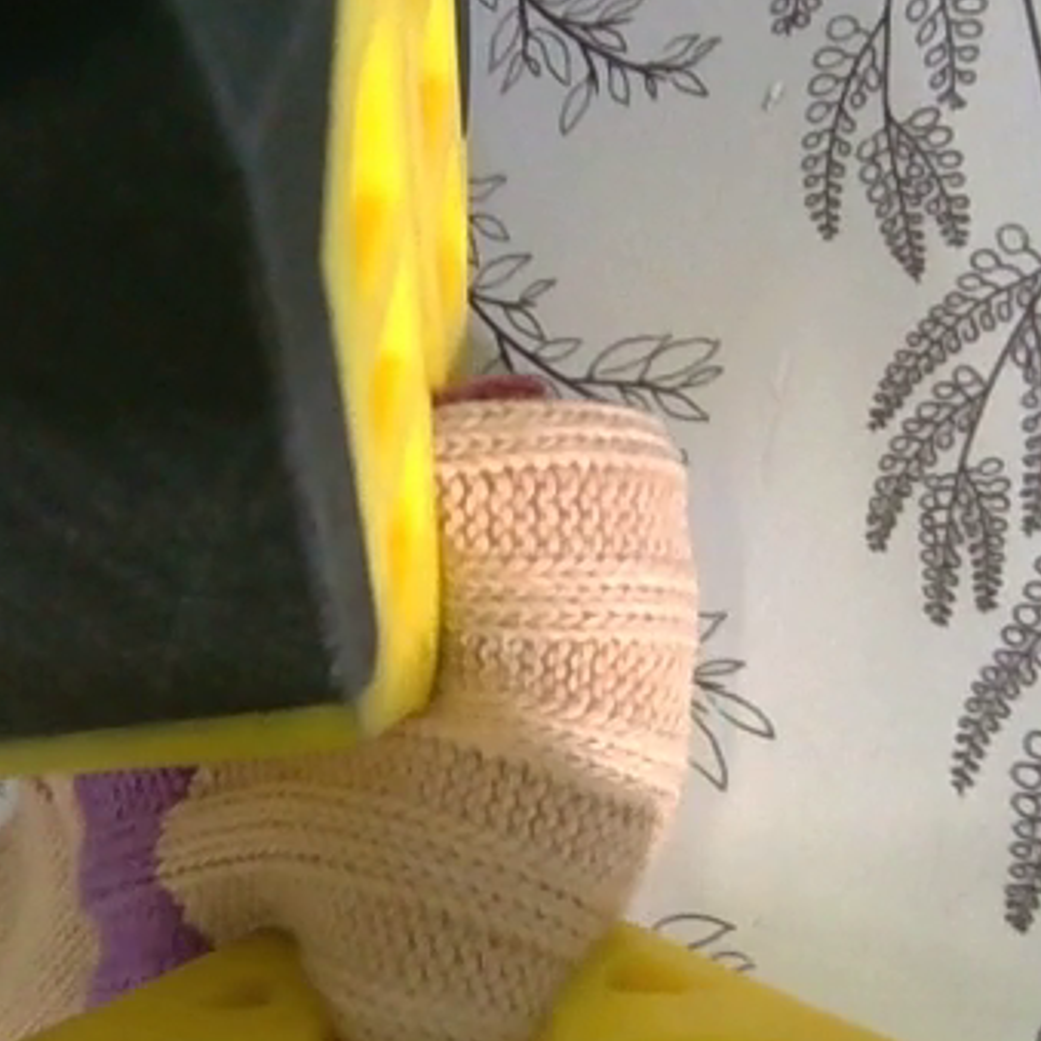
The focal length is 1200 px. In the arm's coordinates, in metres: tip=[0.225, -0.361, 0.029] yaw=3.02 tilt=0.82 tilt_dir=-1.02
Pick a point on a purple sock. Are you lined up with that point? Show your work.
Purple sock: pixel (148, 938)
Spot straight below the gripper: (528, 957)
Error right in the picture ≈ -0.018 m
Error up in the picture ≈ 0.004 m
Picture right, in the arm's axes = (cos(yaw), sin(yaw)) = (cos(3.02), sin(3.02)) = (-0.993, 0.121)
Picture up, in the arm's axes = (-sin(yaw), cos(yaw)) = (-0.121, -0.993)
Move = error right × picture right + error up × picture up = -0.018 × (-0.993, 0.121) + 0.004 × (-0.121, -0.993) = (0.017, -0.006) m
New position = tip + move = (0.225, -0.361) + (0.017, -0.006) = (0.242, -0.367) m
Length of the move = √(0.017² + (-0.006)²) = 0.018 m
Lined up (within 0.02 m)? 0.018 < 0.02, so yes
